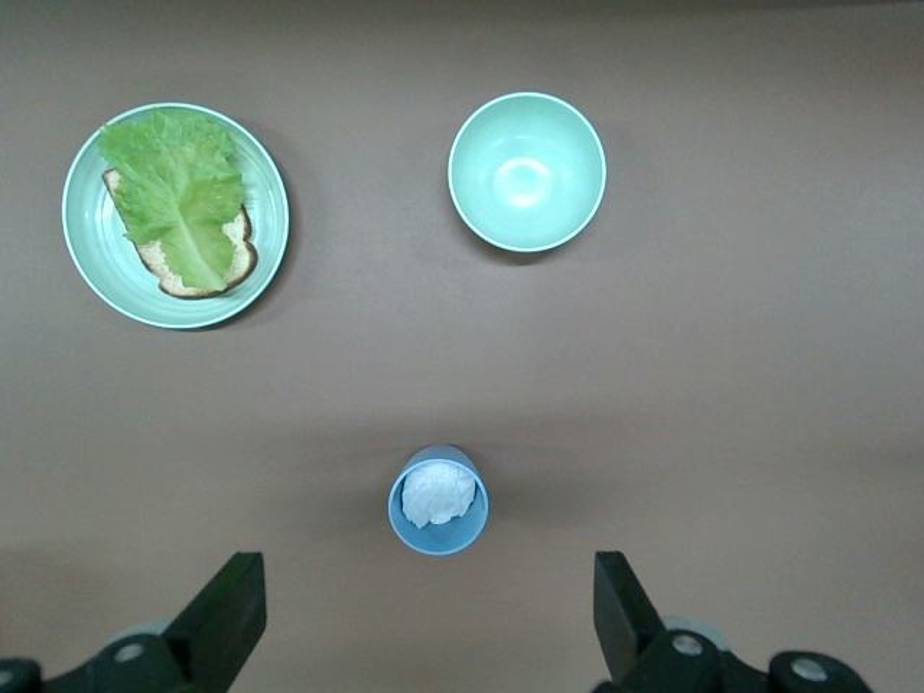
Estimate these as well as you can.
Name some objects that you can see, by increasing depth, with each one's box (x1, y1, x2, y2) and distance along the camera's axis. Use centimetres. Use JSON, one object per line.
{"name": "blue cup", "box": [388, 445, 489, 556], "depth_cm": 47.7}
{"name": "green lettuce leaf", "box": [98, 110, 245, 290], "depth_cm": 48.0}
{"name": "bread slice", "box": [103, 169, 258, 299], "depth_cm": 50.3}
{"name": "mint green plate", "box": [62, 103, 289, 329], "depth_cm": 50.4}
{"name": "mint green bowl", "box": [448, 92, 606, 253], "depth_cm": 51.5}

